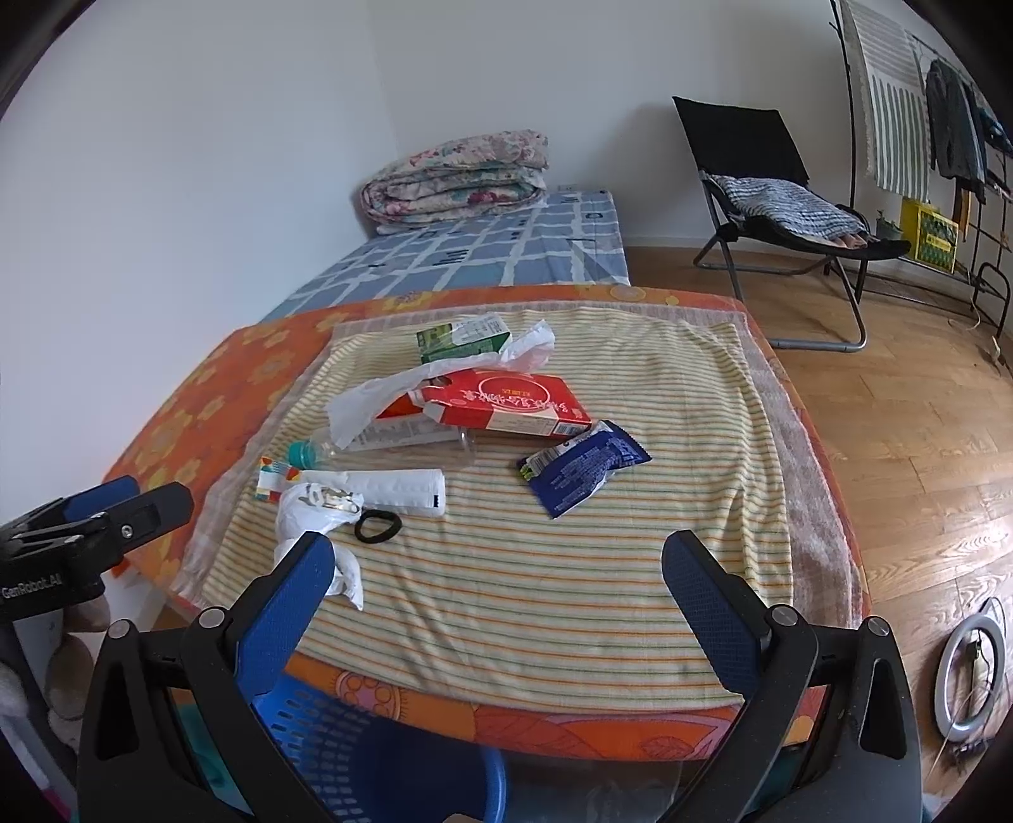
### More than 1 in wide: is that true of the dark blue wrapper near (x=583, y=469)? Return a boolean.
true

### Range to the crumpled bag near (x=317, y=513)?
Around 26.7 cm.

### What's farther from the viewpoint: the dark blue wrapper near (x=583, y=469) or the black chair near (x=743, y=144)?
The black chair lies farther out.

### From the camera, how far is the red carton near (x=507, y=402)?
Estimated at 31.5 cm.

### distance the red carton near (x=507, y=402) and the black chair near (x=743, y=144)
That's roughly 160.4 cm.

